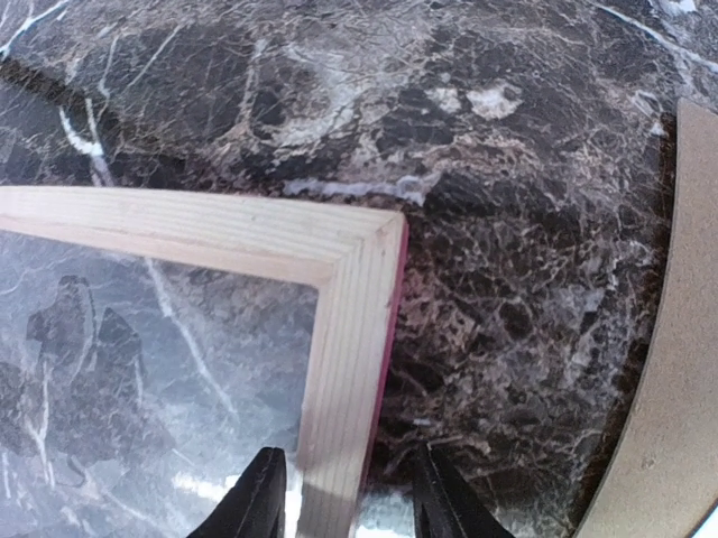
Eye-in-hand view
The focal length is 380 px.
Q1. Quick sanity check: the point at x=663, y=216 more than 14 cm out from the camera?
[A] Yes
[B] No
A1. [B] No

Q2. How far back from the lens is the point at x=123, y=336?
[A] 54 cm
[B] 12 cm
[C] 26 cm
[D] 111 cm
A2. [B] 12 cm

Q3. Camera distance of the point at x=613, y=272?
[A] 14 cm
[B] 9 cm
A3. [B] 9 cm

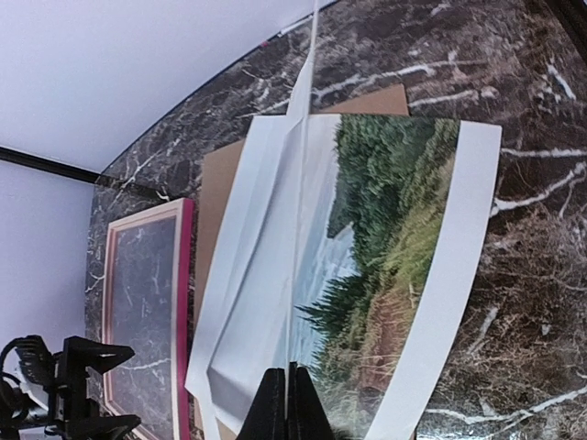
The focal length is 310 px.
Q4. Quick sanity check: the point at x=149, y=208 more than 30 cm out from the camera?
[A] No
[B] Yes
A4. [B] Yes

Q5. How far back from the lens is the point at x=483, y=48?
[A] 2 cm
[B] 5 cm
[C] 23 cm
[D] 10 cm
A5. [C] 23 cm

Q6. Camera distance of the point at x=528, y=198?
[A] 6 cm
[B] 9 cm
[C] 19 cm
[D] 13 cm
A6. [C] 19 cm

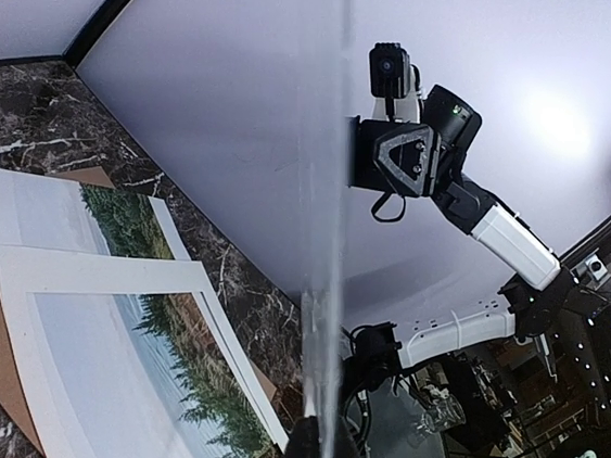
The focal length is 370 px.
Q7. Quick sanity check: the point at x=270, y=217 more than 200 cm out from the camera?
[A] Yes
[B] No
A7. [B] No

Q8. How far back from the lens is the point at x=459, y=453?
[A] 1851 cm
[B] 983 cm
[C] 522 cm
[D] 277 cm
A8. [D] 277 cm

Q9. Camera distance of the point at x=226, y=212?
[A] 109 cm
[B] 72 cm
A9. [B] 72 cm

